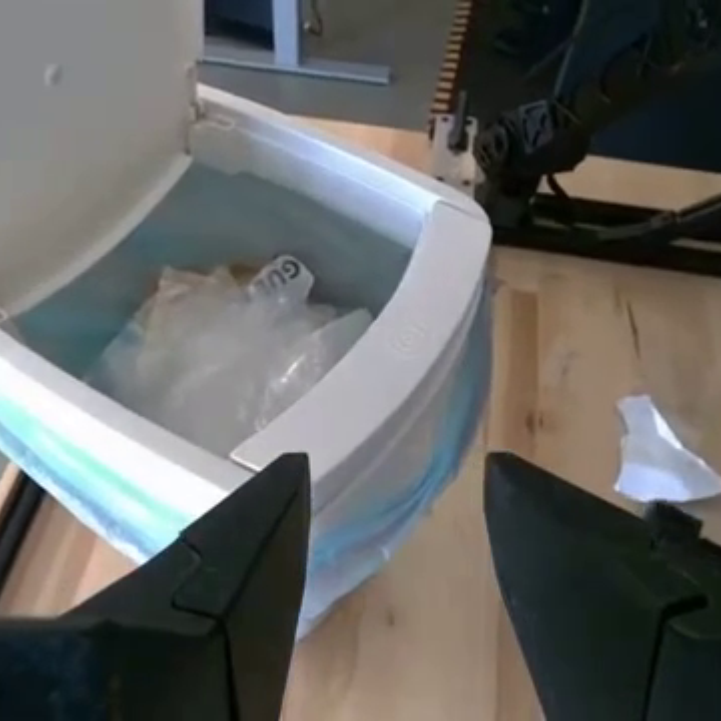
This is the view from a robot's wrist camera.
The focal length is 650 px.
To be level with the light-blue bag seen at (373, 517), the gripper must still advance 12.8 centimetres.
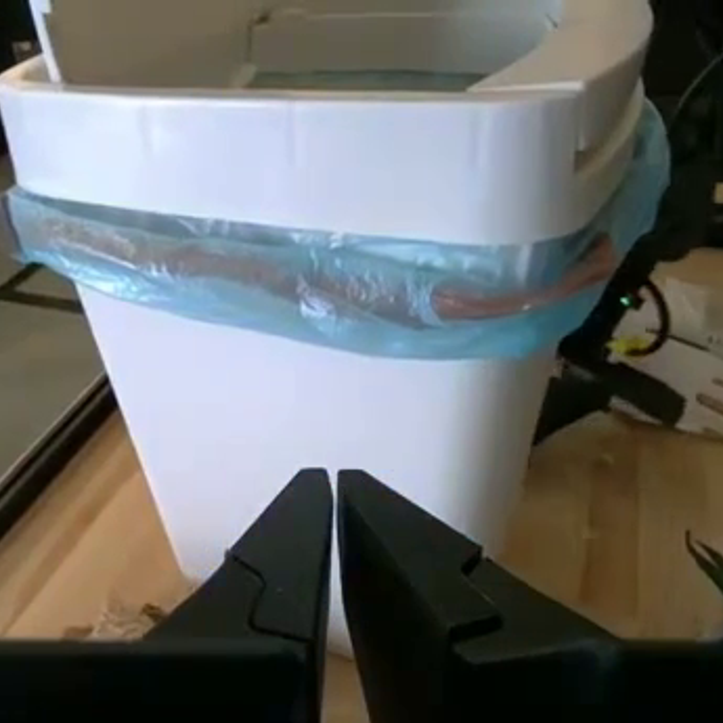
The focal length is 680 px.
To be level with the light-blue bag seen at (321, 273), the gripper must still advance 10.7 centimetres.
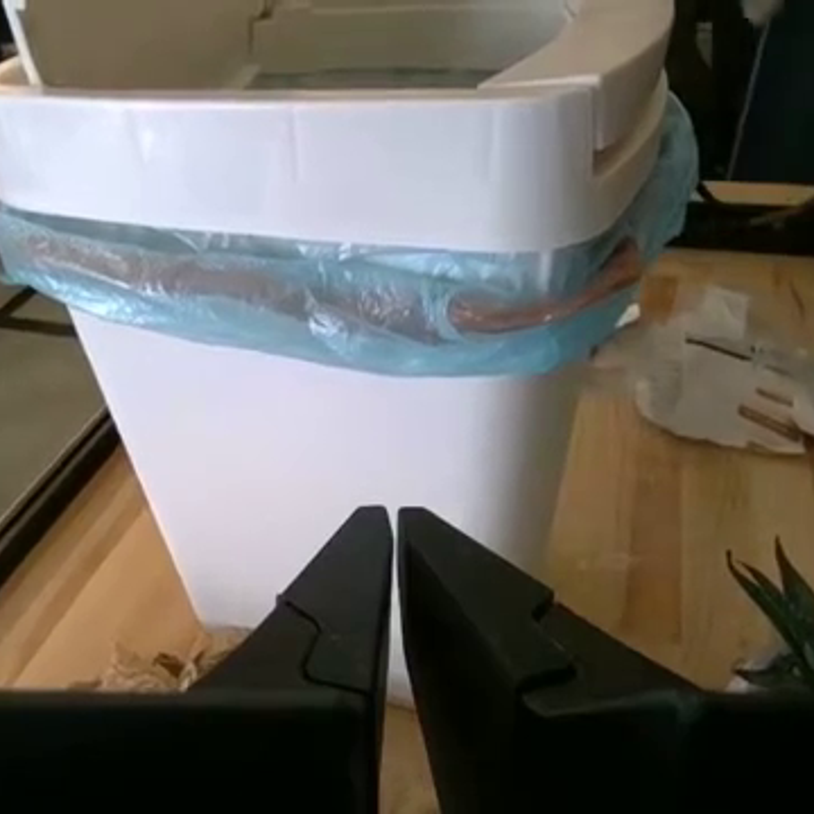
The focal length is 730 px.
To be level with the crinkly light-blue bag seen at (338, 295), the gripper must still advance 10.7 centimetres.
